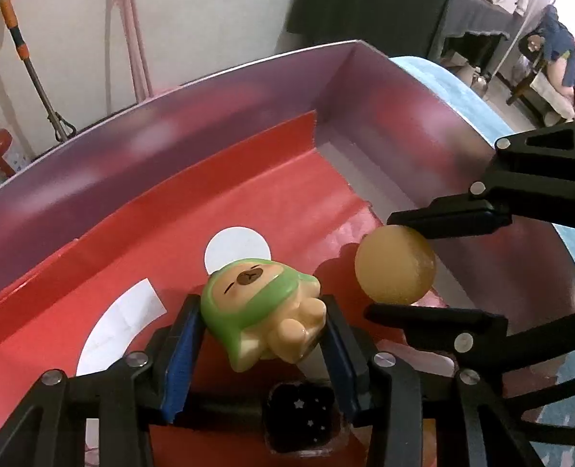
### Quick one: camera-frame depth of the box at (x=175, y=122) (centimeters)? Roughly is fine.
11

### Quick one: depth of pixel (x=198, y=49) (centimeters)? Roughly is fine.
101

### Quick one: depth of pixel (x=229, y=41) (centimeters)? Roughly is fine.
108

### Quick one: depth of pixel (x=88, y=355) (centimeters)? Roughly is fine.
11

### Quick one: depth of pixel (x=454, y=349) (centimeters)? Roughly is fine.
9

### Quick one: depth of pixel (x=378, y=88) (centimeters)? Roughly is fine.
15

